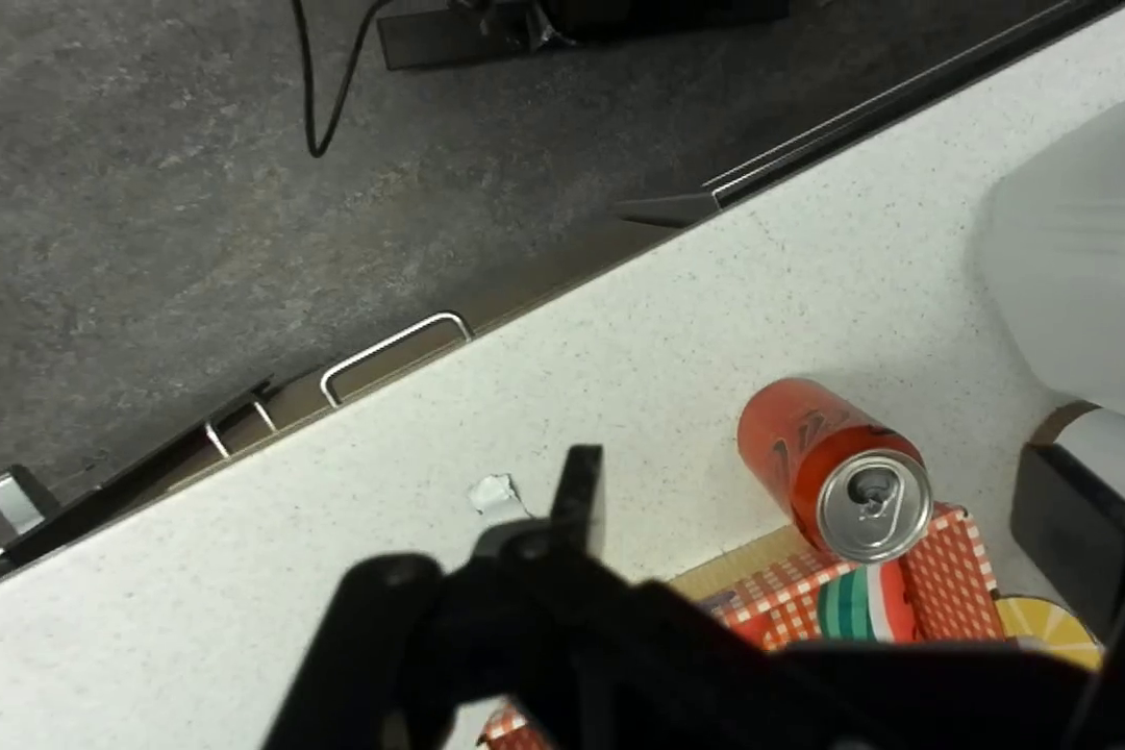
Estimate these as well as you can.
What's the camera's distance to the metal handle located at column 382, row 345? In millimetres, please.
521 millimetres
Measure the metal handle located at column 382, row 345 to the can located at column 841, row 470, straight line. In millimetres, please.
331 millimetres
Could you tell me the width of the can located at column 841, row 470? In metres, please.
0.061 metres
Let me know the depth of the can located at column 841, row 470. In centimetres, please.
33.8 centimetres
